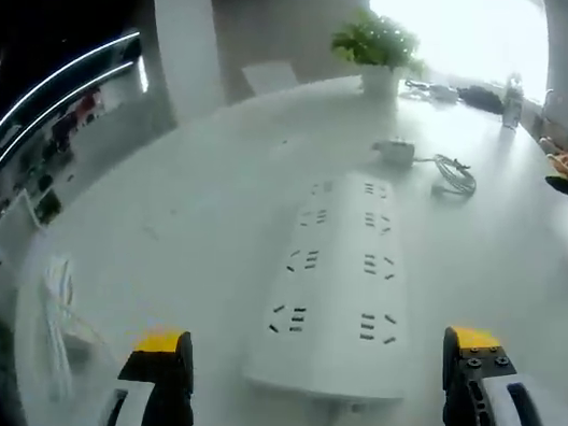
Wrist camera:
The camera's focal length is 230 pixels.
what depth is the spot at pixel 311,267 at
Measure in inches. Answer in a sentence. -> The camera is 5.7 in from the spot at pixel 311,267.
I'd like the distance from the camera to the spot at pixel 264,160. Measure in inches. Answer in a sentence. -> It's 14.0 in away.
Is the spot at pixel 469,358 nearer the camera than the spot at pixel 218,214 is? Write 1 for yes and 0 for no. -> 1
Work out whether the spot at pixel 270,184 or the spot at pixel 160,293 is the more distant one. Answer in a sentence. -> It would be the spot at pixel 270,184.
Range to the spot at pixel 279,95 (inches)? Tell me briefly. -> Somewhere near 32.8 in.
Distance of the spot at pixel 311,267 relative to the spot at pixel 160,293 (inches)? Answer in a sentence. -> They're about 5.9 in apart.
